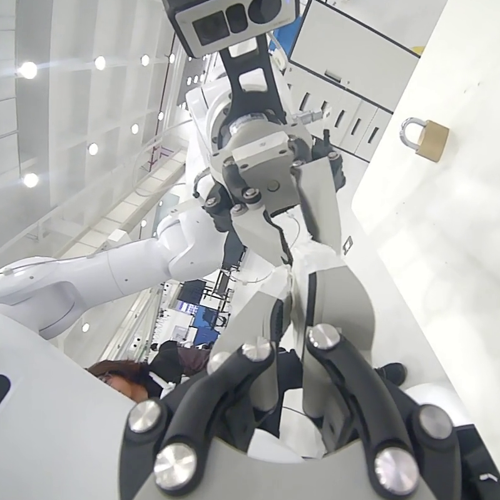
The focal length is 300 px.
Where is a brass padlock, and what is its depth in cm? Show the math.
Location: (429, 147)
Edge pixels: (416, 152), (429, 121)
Span in pixels = √((429 − 416)² + (152 − 121)²) = 34 px
Real span ≈ 4.1 cm
Depth = focal length × real span / span in pixels = 300 × 4.1 / 34 = 36.2 cm
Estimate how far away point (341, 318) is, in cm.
9.8
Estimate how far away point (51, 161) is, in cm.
400.8
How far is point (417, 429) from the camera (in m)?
0.065
